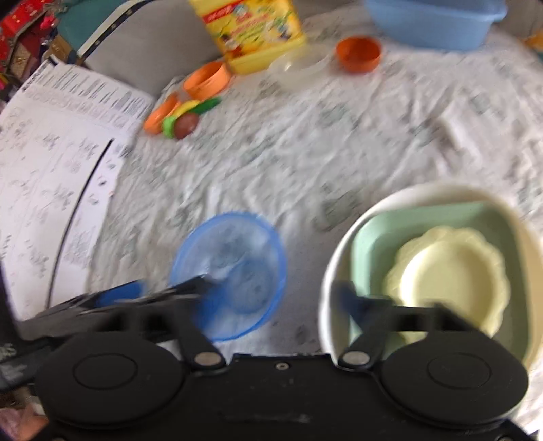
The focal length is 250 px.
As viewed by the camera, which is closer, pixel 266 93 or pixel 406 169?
pixel 406 169

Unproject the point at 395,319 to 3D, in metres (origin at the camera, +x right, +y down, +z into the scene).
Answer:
(0.039, 0.032, 0.075)

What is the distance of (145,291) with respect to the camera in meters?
0.274

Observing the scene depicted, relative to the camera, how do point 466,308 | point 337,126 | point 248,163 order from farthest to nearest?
point 248,163 > point 337,126 > point 466,308

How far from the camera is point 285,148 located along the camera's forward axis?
0.283m

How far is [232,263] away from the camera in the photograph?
24.1 centimetres

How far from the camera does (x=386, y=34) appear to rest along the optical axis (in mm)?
314

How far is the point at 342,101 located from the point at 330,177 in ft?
0.394

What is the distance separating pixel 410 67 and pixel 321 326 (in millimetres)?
347

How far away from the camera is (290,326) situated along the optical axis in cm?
19.4

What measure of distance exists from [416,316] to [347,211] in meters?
0.152

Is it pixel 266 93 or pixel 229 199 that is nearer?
pixel 229 199

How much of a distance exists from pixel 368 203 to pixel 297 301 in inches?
4.16

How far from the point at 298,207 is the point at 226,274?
95 millimetres

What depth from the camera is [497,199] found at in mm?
148

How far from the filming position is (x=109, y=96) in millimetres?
525

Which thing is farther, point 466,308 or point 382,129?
point 382,129

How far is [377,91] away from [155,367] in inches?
13.37

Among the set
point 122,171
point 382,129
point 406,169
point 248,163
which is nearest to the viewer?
point 406,169

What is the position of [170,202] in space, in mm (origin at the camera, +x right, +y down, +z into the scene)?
(-151, -30, 322)

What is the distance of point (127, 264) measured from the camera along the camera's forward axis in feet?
1.017

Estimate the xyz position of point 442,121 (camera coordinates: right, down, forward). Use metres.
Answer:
(0.176, -0.113, 0.219)

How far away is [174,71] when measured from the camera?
21.47 inches
